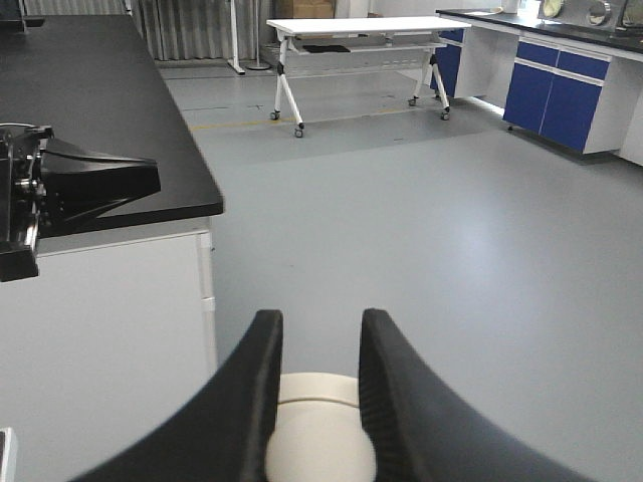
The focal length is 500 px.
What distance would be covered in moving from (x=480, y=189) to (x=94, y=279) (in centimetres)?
235.5

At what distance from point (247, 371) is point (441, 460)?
36mm

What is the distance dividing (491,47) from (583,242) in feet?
7.553

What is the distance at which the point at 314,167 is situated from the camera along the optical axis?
9.977 feet

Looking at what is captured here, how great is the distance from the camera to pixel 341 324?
1.753 meters

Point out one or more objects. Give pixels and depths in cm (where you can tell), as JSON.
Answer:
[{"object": "knob", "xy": [320, 448], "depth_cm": 9.1}, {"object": "black-topped counter", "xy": [100, 99], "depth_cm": 141.5}, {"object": "white wheeled table", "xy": [352, 25]}]

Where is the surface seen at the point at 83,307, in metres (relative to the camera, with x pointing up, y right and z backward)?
(-0.145, -0.413, -0.875)

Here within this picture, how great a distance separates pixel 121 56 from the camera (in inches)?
77.50

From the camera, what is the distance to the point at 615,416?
1.426 metres

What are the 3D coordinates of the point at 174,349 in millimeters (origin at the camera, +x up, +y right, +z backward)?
(-250, -293, -998)

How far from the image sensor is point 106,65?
1.805m

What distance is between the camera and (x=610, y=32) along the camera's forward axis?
3.052 metres

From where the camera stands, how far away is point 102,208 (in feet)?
0.982

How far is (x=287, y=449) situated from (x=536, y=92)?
373.8 cm

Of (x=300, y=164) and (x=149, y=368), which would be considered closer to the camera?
(x=149, y=368)

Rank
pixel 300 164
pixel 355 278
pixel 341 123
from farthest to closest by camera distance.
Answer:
1. pixel 341 123
2. pixel 300 164
3. pixel 355 278

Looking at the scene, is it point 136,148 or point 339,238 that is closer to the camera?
point 136,148

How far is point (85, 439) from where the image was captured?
1020 millimetres
